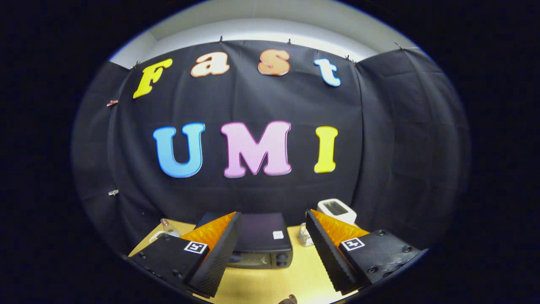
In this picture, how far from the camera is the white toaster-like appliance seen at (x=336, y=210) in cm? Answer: 50.8
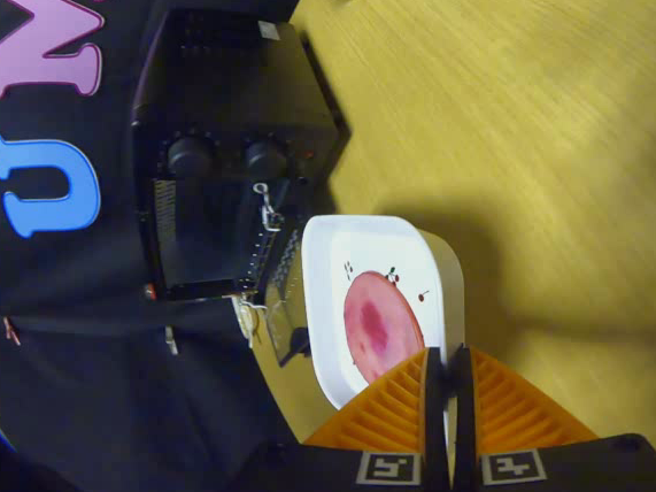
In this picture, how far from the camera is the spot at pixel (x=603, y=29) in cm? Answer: 11.5
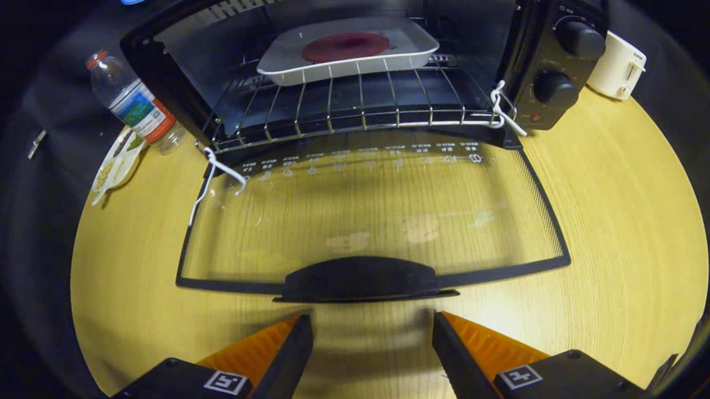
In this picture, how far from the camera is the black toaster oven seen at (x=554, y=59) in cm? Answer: 11.5
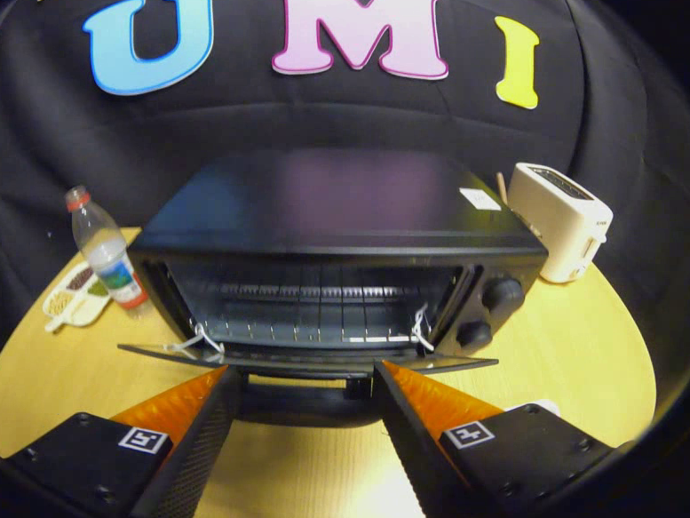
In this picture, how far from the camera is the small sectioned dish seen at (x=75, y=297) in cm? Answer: 33.3
